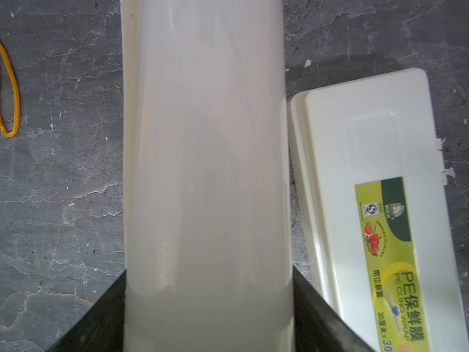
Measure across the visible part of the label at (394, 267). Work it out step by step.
Real size: about 3.0 cm
Edges: (368, 272), (415, 264)
Size in the image = sqrt((415 - 368)^2 + (272 - 264)^2) = 48 px
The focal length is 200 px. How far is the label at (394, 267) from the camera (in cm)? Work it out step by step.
Depth = focal length * real size / size in the image = 200 * 3.0 / 48 = 12.5 cm
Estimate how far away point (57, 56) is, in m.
0.177
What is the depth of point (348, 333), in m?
0.053
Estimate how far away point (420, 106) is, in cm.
12.3
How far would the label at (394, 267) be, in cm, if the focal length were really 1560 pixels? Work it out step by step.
Depth = focal length * real size / size in the image = 1560 * 3.0 / 48 = 97.5 cm
